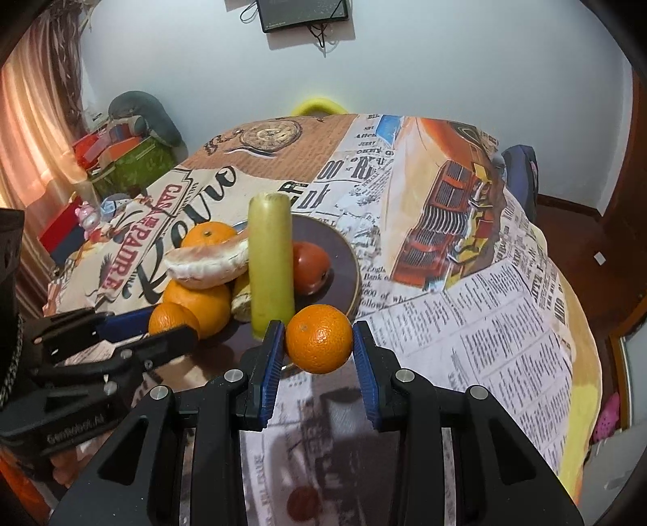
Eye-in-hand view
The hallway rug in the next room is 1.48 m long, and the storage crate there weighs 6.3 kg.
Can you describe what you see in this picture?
A robot gripper reaches over a table with a newspaper-print cover, where a dark plate holds oranges, a red tomato-like fruit and a tall pale green cylinder, with another gripper at the left and a pale wall behind.
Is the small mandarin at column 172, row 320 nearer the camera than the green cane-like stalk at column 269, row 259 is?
Yes
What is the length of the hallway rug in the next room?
The hallway rug is 1.48 m long.
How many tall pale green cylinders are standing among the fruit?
There is one.
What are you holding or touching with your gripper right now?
An orange is between the tips of my gripper, though I can't tell whether both are touching it.
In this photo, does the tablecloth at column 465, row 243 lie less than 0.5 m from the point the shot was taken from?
Yes
